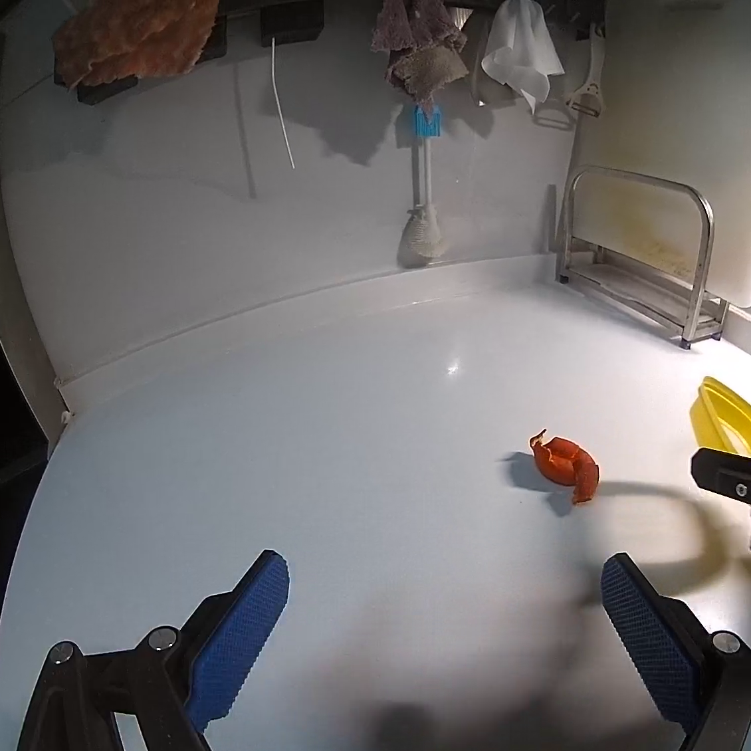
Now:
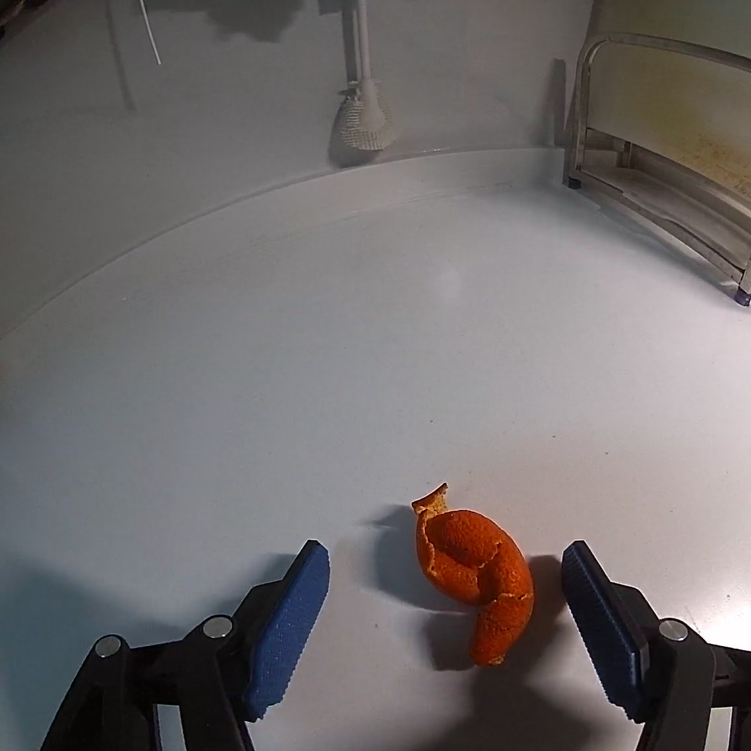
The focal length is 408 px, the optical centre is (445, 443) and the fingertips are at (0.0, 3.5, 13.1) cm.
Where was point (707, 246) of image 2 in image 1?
[659, 315]
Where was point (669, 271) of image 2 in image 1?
[634, 334]
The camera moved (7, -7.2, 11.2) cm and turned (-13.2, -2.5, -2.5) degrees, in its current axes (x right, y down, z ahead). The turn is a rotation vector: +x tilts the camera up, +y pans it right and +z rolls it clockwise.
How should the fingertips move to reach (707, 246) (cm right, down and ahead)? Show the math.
Same point in image 1: (659, 315)
Lens distortion: too large to triangulate
Estimated depth ~ 22.0 cm
Right of the camera ~ 18.5 cm
Down from the camera ~ -13.9 cm
Offset = (right, down, depth) - fingertips = (18.5, -13.9, 22.0) - (0.0, 3.5, 13.1) = (18.5, -17.4, 8.9) cm
Between the fingers? no
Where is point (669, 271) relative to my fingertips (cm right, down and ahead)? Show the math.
Same point in image 1: (634, 334)
Lens distortion: too large to triangulate
Estimated depth ~ 23.1 cm
Right of the camera ~ 15.3 cm
Down from the camera ~ -11.8 cm
Offset = (right, down, depth) - fingertips = (15.3, -11.8, 23.1) - (0.0, 3.5, 13.1) = (15.3, -15.3, 10.0) cm
Between the fingers? no
